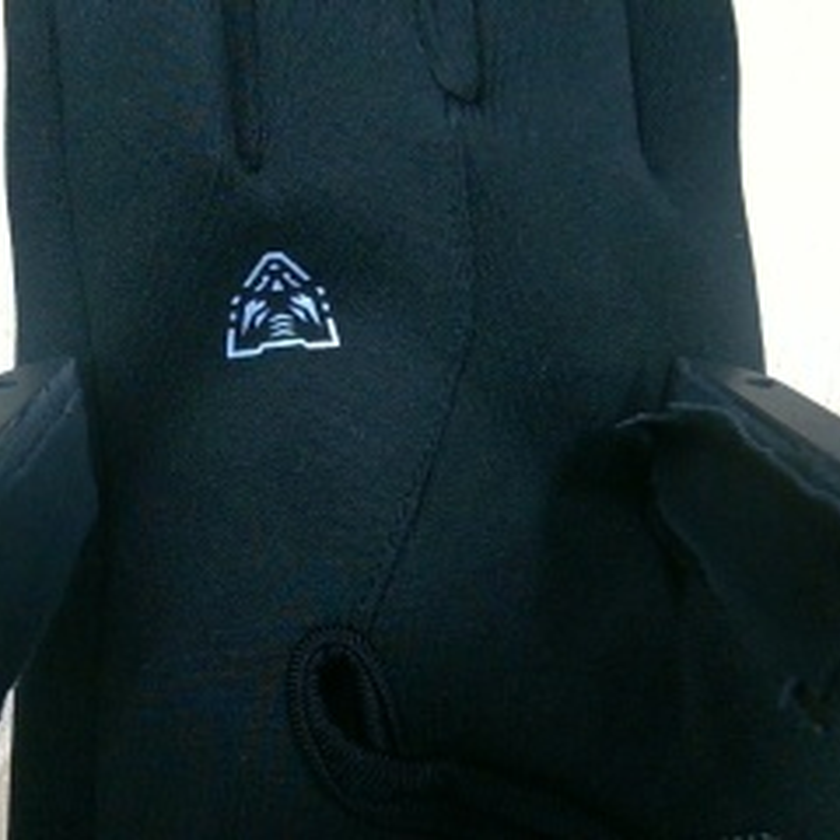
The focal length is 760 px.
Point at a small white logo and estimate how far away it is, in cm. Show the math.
Pixel: (278, 306)
Endpoints: (227, 308), (328, 297)
Apparent size = sqrt((328 - 227)^2 + (308 - 297)^2) = 102 px
Physical size: about 1.3 cm
Distance = focal length * physical size / apparent size = 760 * 1.3 / 102 = 9.7 cm
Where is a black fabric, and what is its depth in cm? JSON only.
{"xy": [453, 162], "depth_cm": 10.2}
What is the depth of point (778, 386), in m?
0.087
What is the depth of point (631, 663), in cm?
9.7
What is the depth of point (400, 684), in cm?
9.1
